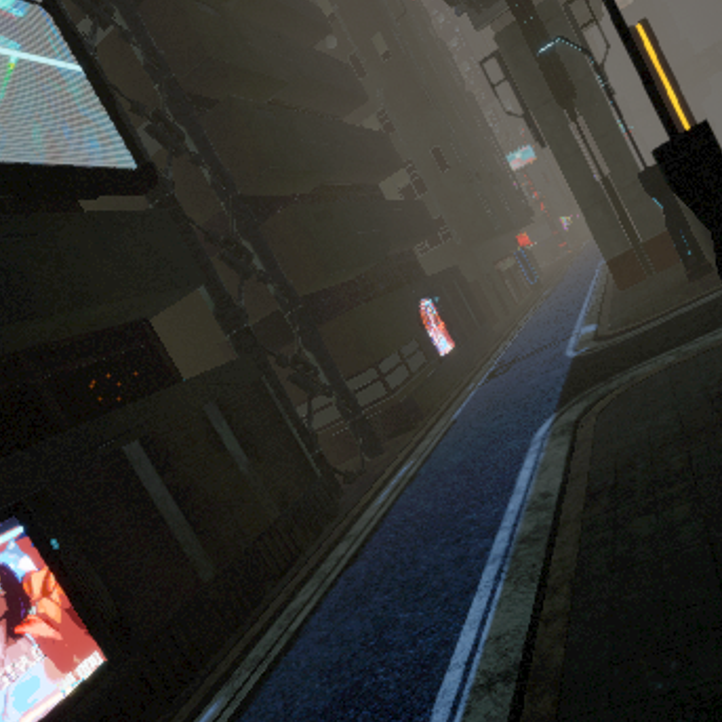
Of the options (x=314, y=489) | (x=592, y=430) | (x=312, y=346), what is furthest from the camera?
(x=312, y=346)

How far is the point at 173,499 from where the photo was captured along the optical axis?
9.63m

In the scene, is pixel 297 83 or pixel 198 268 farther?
pixel 297 83

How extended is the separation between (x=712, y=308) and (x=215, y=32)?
1402 centimetres

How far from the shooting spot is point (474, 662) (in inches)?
213

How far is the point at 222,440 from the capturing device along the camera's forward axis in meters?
11.0

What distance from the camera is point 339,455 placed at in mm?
18379

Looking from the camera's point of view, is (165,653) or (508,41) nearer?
(165,653)

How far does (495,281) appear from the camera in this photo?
118ft

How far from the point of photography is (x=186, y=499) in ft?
32.2

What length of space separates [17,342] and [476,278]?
27.1 m

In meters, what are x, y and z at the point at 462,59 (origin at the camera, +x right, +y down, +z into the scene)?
(11.76, -34.13, 77.66)

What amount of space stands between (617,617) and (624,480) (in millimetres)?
2601

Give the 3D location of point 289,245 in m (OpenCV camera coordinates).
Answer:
(-1.76, -2.92, 17.56)

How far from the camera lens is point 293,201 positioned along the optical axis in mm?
20710

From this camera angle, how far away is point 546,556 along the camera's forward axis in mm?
6583

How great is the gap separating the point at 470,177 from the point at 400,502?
83.9 feet

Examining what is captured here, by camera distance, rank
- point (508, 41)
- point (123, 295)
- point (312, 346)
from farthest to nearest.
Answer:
point (508, 41), point (312, 346), point (123, 295)

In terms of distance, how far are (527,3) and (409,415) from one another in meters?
13.0

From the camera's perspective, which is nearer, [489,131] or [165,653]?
[165,653]

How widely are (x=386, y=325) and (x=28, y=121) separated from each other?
10.5 meters

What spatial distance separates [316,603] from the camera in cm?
890

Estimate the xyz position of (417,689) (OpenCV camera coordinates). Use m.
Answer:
(0.49, 2.75, 5.50)
